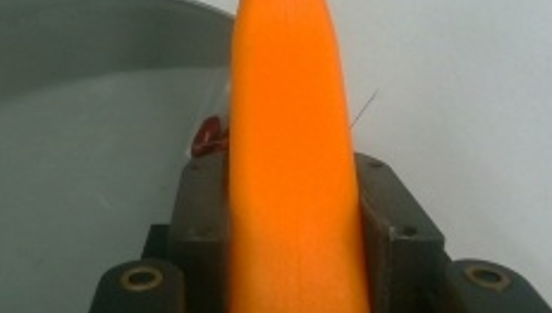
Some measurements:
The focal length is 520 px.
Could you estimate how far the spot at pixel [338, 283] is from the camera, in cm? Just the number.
8.2
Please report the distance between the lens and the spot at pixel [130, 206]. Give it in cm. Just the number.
16.8
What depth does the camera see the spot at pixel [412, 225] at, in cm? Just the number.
8.1
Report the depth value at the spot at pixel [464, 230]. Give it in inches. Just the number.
6.4
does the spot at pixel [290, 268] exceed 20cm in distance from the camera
no
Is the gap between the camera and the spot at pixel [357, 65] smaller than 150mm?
no
